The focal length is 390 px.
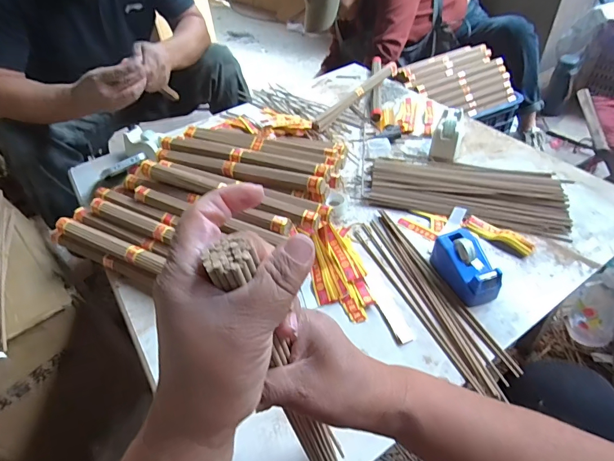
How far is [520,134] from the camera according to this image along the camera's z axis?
137.2cm

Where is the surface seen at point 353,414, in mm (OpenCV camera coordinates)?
(28, 111, 232)

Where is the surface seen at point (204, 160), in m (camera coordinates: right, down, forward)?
(-0.176, -0.120, 0.664)

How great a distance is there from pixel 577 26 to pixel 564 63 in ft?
0.974

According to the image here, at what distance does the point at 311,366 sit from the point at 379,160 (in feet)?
1.966

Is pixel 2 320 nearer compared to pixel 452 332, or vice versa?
pixel 452 332

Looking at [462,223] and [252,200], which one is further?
[462,223]

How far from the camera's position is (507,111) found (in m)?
1.218

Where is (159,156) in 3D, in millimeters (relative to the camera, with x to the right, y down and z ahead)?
(-265, -133, 693)

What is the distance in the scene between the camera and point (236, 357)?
167 mm

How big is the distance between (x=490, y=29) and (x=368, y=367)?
1.374m

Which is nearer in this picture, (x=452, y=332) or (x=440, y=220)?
(x=452, y=332)

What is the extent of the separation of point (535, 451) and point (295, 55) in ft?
7.595

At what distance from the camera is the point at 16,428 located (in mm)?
656

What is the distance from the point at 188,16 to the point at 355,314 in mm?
925

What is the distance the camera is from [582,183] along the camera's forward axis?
2.248 feet

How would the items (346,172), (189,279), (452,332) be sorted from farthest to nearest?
(346,172)
(452,332)
(189,279)

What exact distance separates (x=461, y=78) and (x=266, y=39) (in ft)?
5.230

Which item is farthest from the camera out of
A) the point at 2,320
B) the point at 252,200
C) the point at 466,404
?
the point at 2,320

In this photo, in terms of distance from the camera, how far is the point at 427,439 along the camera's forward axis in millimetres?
245

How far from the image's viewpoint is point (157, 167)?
2.136 ft

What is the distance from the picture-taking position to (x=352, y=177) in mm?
742

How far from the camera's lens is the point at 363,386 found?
0.238 meters
